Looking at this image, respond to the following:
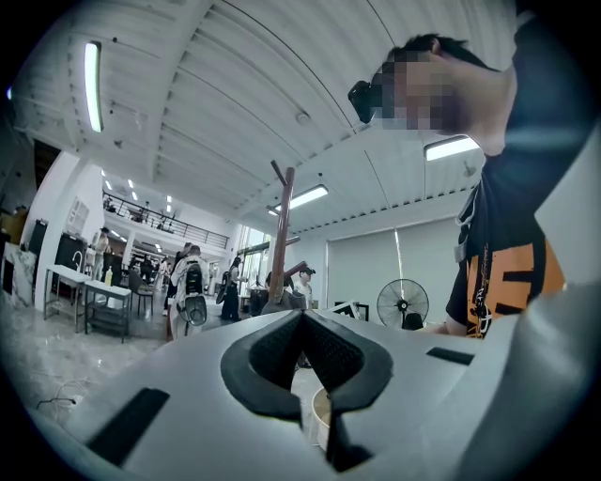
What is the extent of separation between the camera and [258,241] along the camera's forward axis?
495.1 cm

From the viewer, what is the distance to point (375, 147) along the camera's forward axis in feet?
4.80

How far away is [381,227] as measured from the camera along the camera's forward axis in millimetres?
2827

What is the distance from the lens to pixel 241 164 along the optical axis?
1.90 meters

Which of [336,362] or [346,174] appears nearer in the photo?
[336,362]

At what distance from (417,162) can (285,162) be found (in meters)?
1.87

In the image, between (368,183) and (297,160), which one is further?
(368,183)

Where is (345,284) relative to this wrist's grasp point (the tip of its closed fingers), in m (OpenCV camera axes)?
(1.048, 1.030, 3.111)

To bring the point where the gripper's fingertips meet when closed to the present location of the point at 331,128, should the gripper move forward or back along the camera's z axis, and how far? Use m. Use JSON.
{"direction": "forward", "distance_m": 1.211}

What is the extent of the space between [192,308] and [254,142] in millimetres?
2301

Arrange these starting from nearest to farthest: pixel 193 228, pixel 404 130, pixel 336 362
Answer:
pixel 336 362 < pixel 404 130 < pixel 193 228

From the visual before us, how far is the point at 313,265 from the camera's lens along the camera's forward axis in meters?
3.80

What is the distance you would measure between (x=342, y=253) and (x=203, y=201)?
3.43 meters

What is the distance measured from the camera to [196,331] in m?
1.54

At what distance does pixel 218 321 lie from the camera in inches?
105.42

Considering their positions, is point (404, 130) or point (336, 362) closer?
point (336, 362)

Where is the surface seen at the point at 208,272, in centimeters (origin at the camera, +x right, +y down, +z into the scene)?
(-146.8, 53.8, 197.6)

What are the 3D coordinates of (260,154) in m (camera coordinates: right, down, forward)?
(-0.552, -1.158, 1.735)

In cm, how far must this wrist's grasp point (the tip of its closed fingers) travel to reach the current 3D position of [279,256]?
30.7

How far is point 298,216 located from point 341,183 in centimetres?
146.4

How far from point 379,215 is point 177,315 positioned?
400.7 centimetres

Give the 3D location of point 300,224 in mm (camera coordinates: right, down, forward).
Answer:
(-25, -408, 3832)

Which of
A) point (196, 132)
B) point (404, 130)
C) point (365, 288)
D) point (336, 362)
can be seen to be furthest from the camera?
point (365, 288)

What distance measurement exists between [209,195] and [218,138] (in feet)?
5.10

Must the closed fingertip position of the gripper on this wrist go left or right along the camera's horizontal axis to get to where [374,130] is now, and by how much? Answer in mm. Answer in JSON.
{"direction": "right", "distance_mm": 798}

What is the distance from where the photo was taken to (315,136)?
4.746ft

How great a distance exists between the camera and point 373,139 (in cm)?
131.1
